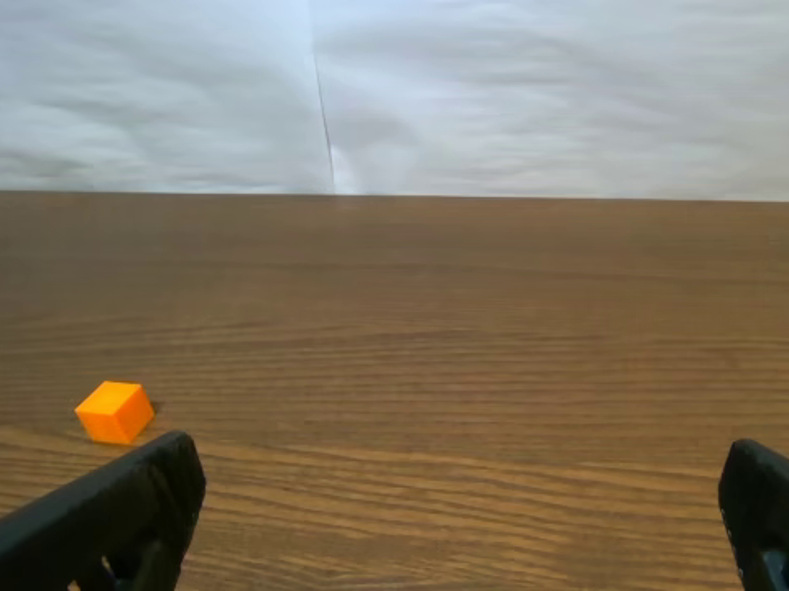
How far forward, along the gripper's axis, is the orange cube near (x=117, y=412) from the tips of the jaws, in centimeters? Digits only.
14.5
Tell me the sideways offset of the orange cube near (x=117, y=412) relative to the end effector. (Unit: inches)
left 8.4
